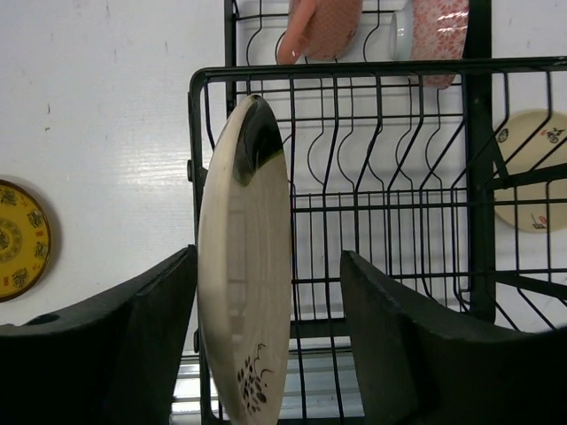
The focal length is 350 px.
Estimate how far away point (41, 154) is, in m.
0.43
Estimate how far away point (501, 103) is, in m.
0.44
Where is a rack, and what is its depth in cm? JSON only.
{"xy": [396, 163], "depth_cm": 42.1}
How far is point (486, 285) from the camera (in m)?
0.39
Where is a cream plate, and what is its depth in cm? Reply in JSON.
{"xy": [244, 229], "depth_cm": 14.9}
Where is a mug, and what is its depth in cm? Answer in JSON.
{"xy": [322, 26], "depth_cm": 34.2}
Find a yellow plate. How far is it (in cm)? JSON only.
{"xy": [24, 226], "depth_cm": 42.7}
